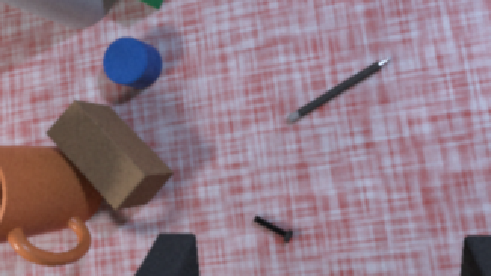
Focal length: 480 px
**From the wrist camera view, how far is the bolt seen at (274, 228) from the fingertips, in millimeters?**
271 millimeters

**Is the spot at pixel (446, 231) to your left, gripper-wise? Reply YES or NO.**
NO

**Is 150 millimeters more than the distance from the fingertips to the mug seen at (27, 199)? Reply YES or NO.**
NO

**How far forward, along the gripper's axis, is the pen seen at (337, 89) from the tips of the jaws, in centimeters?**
26.7 centimeters

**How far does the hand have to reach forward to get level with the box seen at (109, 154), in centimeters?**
23.2 centimeters

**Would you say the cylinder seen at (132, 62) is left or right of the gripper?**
left

